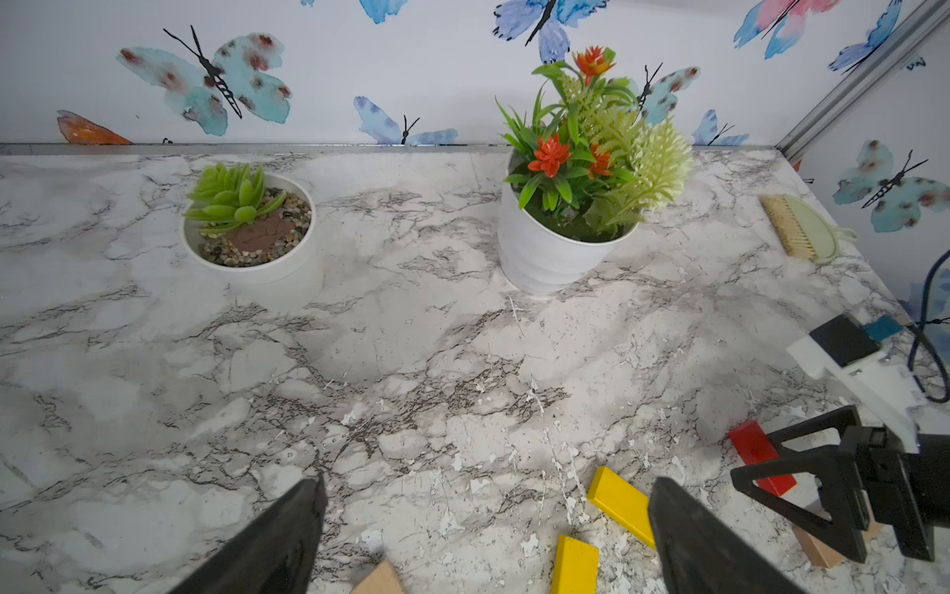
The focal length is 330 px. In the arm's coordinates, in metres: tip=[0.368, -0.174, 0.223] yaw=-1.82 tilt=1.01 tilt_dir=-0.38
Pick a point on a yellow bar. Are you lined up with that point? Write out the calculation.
Yellow bar: pixel (615, 496)
Spot straight below the gripper: (428, 502)
Gap right in the picture ≈ 0.158 m
Gap up in the picture ≈ 0.004 m
Picture right, in the arm's axes = (cos(yaw), sin(yaw)) = (cos(-1.82), sin(-1.82)) = (-0.247, -0.969)
Picture up, in the arm's axes = (-sin(yaw), cos(yaw)) = (0.969, -0.247)
Move = gap right × picture right + gap up × picture up = 0.158 × (-0.247, -0.969) + 0.004 × (0.969, -0.247) = (-0.035, -0.154) m
New position = tip + move = (0.368, -0.174) + (-0.035, -0.154) = (0.333, -0.328) m
Length of the move = √((-0.035)² + (-0.154)²) = 0.158 m
Lined up (within 0.02 m)? 0.158 ≥ 0.02, so no
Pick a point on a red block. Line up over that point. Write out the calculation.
Red block: pixel (757, 450)
Spot straight below the gripper: (428, 502)
Gap right in the picture ≈ 0.298 m
Gap up in the picture ≈ 0.038 m
Picture right, in the arm's axes = (cos(yaw), sin(yaw)) = (cos(-1.82), sin(-1.82)) = (-0.247, -0.969)
Picture up, in the arm's axes = (-sin(yaw), cos(yaw)) = (0.969, -0.247)
Move = gap right × picture right + gap up × picture up = 0.298 × (-0.247, -0.969) + 0.038 × (0.969, -0.247) = (-0.037, -0.298) m
New position = tip + move = (0.368, -0.174) + (-0.037, -0.298) = (0.331, -0.472) m
Length of the move = √((-0.037)² + (-0.298)²) = 0.300 m
Lined up to begin with (within 0.02 m)? 0.300 ≥ 0.02, so no
